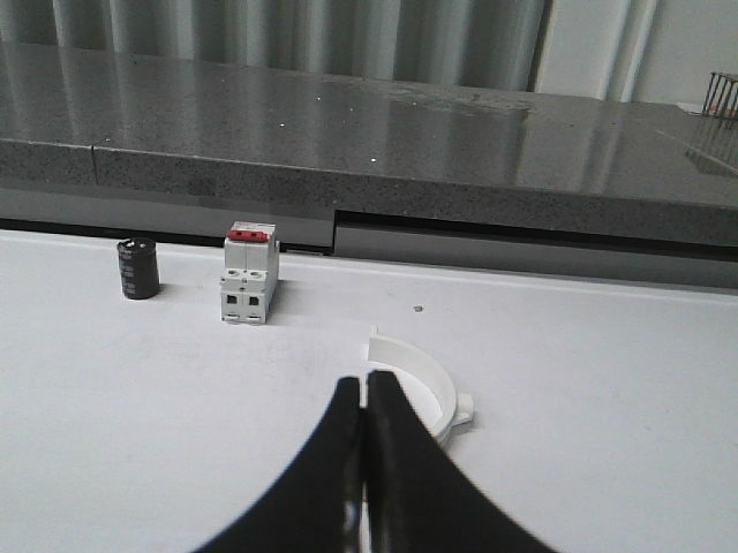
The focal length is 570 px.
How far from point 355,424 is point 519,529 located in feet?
0.106

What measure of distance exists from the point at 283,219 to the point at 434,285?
16.6cm

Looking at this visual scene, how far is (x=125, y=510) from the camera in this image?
304 millimetres

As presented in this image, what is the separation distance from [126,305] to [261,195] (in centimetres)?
16.0

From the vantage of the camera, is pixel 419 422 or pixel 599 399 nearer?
pixel 419 422

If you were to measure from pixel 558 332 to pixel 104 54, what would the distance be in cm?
92.7

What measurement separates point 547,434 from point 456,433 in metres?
0.062

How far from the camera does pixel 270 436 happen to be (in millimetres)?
360

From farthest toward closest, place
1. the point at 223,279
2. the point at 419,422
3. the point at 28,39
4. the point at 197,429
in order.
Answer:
the point at 28,39, the point at 223,279, the point at 197,429, the point at 419,422

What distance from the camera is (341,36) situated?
1041 millimetres

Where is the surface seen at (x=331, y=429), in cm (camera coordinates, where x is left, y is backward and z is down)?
(0.5, -9.0, 2.6)

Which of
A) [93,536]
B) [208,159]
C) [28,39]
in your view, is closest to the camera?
[93,536]

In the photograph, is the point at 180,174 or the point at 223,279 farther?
the point at 180,174

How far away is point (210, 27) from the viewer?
1.038 metres

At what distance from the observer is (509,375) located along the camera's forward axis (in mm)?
438

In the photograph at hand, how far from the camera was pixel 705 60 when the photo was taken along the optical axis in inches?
42.13

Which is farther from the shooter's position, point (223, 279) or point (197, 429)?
point (223, 279)

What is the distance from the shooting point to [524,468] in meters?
0.353

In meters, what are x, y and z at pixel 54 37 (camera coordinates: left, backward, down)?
(0.585, -1.080, -0.426)

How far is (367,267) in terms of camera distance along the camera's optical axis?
0.580 m

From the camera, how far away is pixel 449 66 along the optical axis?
1051 mm

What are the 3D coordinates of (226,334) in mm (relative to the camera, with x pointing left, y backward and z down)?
(111, -454, 57)

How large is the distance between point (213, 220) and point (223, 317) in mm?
143
